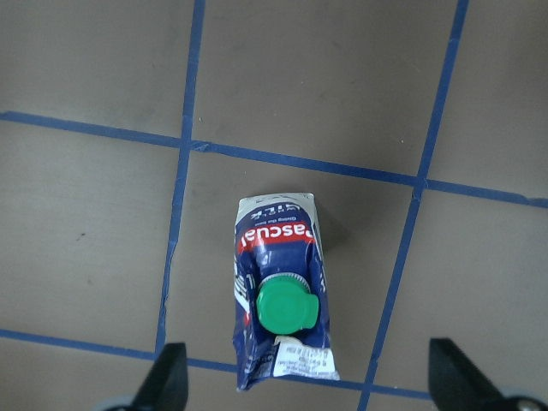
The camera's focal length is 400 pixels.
viewer distance to the surface at [333, 204] = 40 centimeters
depth reading for the surface at [82, 303] = 43 centimeters
the surface at [464, 153] depth value = 39 centimeters
depth to the surface at [80, 220] = 41 centimeters
